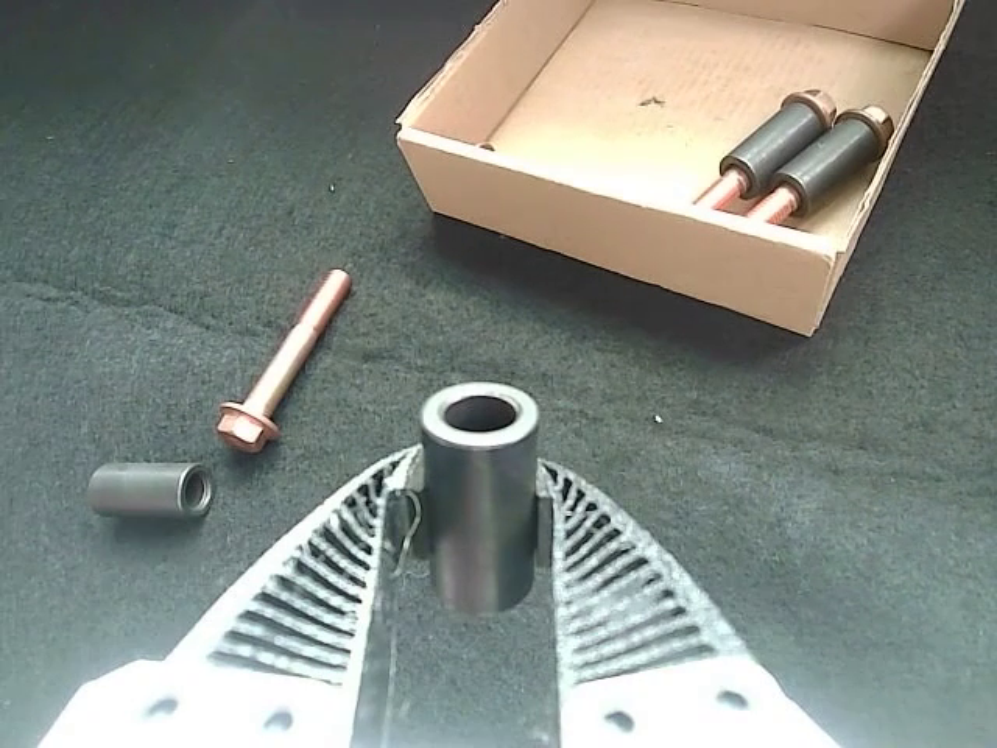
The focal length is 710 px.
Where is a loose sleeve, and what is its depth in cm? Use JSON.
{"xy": [153, 490], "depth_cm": 23.3}
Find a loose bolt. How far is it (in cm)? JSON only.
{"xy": [288, 365], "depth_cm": 25.7}
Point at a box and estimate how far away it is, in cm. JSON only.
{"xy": [609, 204], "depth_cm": 23.0}
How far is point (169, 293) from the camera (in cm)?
30.6
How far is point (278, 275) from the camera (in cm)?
29.8
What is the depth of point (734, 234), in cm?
21.1
